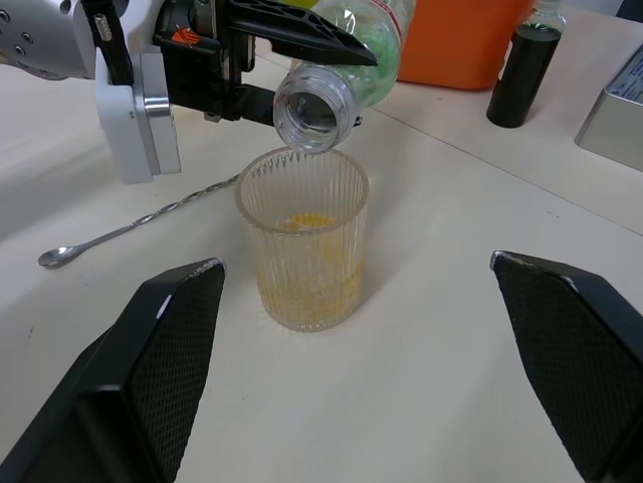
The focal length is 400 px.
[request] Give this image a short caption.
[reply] Robot arm tipping a bottle over a glass
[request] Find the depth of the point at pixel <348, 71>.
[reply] It's 194 mm away.
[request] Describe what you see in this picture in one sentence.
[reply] A robot arm tilts a clear bottle over a ribbed glass with some yellowish liquid in it on a white table, with a long twisted-handle spoon, a dark bottle and an orange object nearby, and two black gripper fingers in the foreground.
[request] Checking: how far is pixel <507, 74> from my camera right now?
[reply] Maybe 352 mm.
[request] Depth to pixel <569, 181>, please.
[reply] Around 332 mm.
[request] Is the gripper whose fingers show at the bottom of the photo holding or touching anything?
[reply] No, its two black fingers are open with nothing between them.
